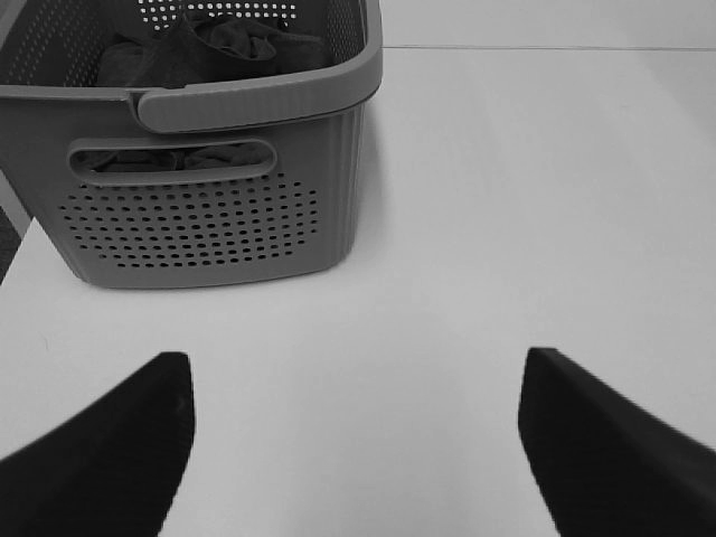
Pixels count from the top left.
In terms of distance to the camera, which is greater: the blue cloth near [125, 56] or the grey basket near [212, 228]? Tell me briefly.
The blue cloth is further away.

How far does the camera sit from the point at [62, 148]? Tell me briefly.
About 0.321 meters from the camera.

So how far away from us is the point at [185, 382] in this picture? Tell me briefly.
0.113 meters.

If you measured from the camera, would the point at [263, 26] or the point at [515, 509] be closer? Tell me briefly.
The point at [515, 509] is nearer the lens.

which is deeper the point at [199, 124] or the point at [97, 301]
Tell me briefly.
The point at [97, 301], it's more distant.

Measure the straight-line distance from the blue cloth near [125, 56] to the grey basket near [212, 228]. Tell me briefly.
Close to 0.253 meters.

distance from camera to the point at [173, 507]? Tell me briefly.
Estimated at 0.337 meters.

